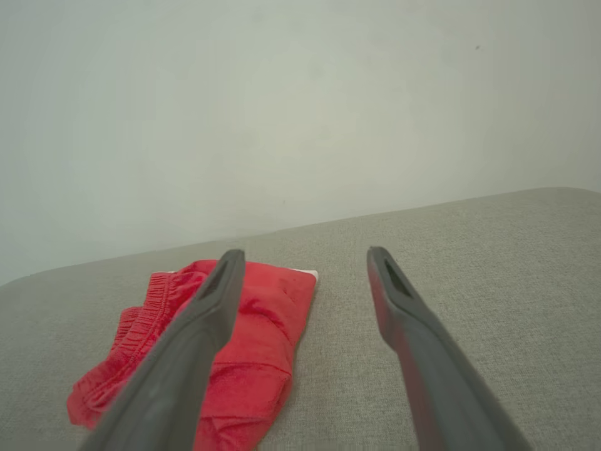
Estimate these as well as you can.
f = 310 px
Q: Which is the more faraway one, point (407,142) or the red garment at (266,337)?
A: point (407,142)
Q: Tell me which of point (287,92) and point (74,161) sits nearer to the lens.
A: point (287,92)
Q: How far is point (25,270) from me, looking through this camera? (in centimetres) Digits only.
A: 81.0
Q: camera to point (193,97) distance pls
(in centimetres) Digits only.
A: 60.2
